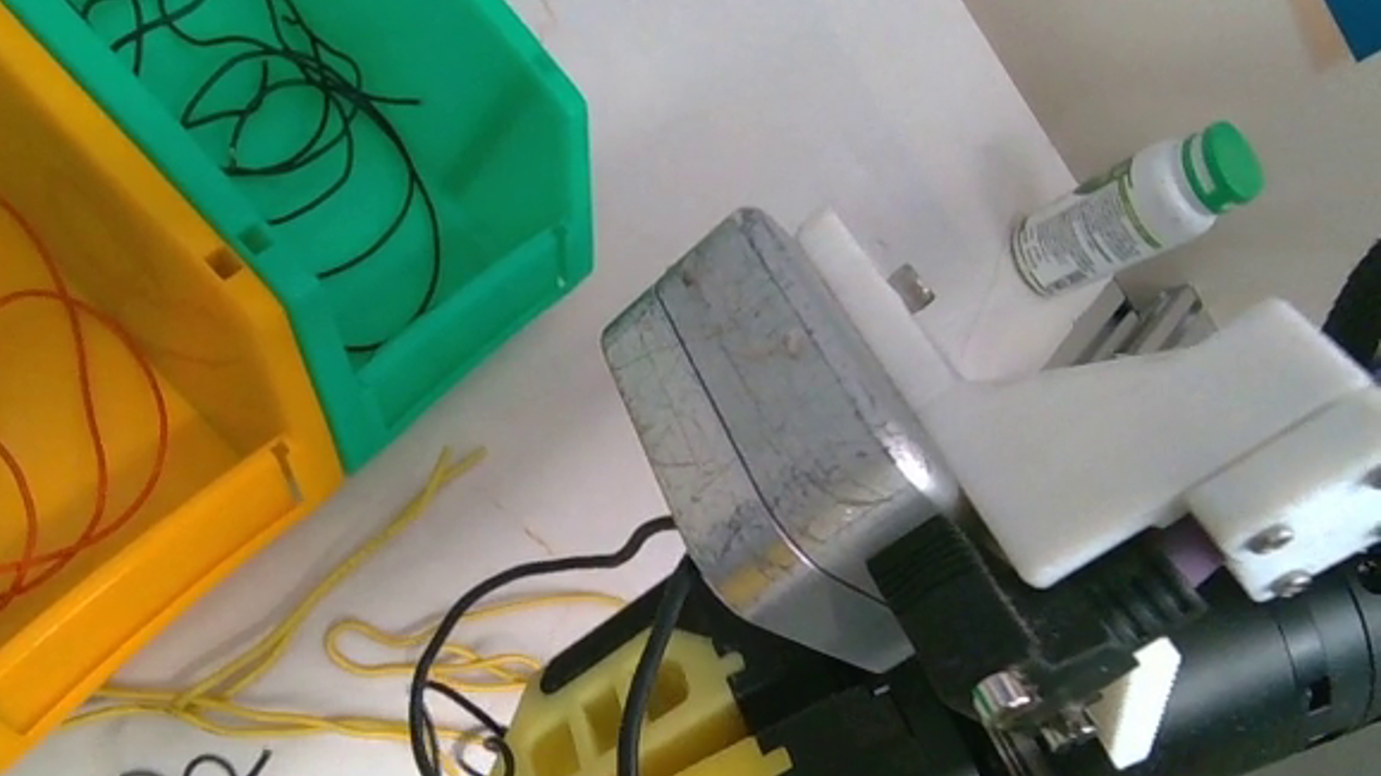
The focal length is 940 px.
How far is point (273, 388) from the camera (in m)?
0.239
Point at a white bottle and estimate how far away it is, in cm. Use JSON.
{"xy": [1159, 199], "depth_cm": 44.5}
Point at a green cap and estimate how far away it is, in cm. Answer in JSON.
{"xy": [1224, 168], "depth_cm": 42.9}
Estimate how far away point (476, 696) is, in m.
0.314
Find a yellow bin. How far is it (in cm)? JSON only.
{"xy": [115, 378], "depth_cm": 27.4}
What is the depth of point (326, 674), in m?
0.293
